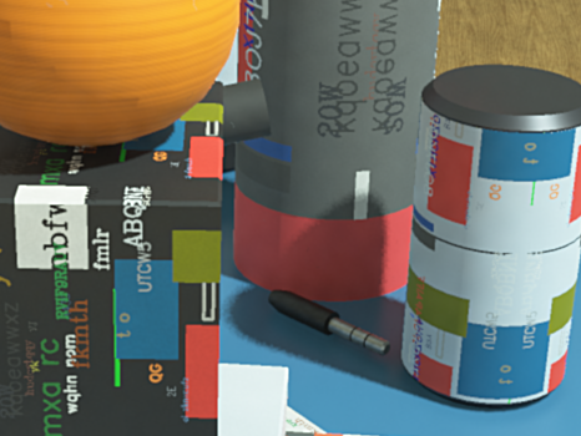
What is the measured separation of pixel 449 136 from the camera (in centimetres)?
51.6

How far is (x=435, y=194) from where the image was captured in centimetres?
52.9

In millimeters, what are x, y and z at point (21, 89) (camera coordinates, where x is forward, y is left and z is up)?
(294, 56, 27)

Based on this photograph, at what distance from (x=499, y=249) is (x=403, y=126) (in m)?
0.104

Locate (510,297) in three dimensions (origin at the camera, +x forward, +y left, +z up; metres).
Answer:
(0.531, -0.082, -0.030)

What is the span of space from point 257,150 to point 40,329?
1.042 ft

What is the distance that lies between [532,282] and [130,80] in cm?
27.1

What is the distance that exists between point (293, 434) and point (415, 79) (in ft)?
0.718

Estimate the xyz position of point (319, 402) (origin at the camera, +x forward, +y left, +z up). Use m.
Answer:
(0.555, -0.011, -0.072)

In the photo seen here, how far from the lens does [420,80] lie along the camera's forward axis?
0.608 meters

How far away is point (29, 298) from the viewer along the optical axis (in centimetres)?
30.5

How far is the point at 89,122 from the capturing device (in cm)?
30.1

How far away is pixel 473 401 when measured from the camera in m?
0.551

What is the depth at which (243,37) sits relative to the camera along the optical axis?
0.611 m

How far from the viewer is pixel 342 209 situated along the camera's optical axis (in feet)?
2.014

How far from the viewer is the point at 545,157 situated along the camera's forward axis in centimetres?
50.9
